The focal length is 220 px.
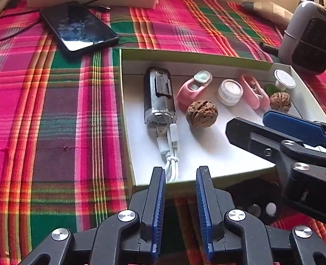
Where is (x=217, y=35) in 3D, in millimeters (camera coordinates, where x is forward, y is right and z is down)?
(345, 94, -169)

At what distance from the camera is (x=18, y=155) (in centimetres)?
15.9

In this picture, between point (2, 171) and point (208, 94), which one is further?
point (208, 94)

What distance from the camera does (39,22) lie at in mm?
277

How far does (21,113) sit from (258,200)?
0.229 metres

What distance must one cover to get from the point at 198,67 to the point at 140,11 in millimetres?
190

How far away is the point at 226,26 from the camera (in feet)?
1.264

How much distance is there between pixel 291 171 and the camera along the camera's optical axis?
0.081 metres

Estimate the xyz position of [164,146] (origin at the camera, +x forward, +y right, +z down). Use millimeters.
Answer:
(184, 1, 11)

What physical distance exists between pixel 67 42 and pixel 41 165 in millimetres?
162

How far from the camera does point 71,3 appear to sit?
308 millimetres

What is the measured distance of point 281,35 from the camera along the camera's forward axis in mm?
433

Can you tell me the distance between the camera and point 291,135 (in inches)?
6.13

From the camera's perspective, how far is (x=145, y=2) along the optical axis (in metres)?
0.349

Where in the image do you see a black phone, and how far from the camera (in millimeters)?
(79, 27), 265 millimeters

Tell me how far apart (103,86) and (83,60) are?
0.053 m

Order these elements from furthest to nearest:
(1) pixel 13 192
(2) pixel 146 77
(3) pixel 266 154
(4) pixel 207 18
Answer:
(4) pixel 207 18 > (2) pixel 146 77 > (1) pixel 13 192 > (3) pixel 266 154

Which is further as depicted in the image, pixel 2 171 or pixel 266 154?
pixel 2 171

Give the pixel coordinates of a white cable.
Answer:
(171, 156)
